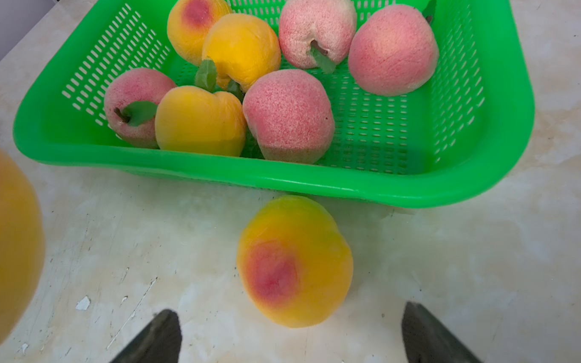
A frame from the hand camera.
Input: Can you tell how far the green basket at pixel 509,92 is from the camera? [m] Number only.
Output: 0.155
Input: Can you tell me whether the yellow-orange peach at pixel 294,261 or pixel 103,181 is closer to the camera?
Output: yellow-orange peach at pixel 294,261
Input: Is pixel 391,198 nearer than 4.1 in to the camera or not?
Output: No.
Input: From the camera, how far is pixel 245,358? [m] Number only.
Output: 0.216
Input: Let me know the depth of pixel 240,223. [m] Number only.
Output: 0.263
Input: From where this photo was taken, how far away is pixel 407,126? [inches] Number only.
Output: 10.5
